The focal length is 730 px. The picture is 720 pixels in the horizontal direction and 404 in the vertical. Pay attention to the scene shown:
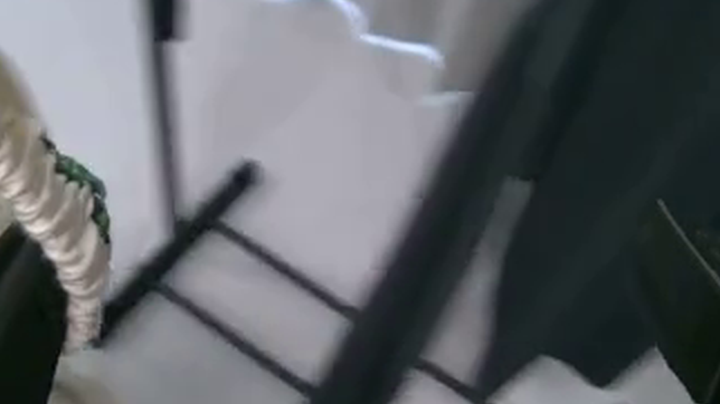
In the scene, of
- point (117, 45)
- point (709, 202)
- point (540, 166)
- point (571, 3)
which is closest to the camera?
point (571, 3)

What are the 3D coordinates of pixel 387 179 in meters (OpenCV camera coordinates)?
(0.047, -0.039, 1.286)

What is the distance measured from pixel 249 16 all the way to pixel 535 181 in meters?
1.109

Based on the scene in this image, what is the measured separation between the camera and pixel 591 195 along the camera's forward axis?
0.461 m

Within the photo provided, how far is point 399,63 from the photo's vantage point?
56.49 inches

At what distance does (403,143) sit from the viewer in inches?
52.59

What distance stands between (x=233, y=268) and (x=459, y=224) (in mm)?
737

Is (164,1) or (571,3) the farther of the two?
(164,1)

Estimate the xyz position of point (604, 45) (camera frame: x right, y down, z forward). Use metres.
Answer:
(0.113, -0.072, 0.346)

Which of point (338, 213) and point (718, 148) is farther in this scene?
point (338, 213)

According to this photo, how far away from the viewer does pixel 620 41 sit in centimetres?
34.9

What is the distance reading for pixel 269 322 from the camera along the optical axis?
43.10 inches

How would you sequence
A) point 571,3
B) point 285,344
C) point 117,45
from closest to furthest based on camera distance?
point 571,3, point 285,344, point 117,45

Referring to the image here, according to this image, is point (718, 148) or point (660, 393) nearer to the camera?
point (718, 148)

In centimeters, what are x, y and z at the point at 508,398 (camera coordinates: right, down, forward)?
(22.5, 30.0, 109.9)

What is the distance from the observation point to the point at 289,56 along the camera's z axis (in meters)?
1.408

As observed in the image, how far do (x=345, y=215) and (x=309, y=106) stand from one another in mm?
244

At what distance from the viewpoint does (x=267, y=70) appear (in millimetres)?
1382

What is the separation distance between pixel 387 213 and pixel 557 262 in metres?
0.728

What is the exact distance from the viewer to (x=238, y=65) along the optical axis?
4.505 ft

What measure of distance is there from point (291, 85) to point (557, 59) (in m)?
1.060

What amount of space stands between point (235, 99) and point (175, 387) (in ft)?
1.817

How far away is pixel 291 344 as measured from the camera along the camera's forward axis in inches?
42.62
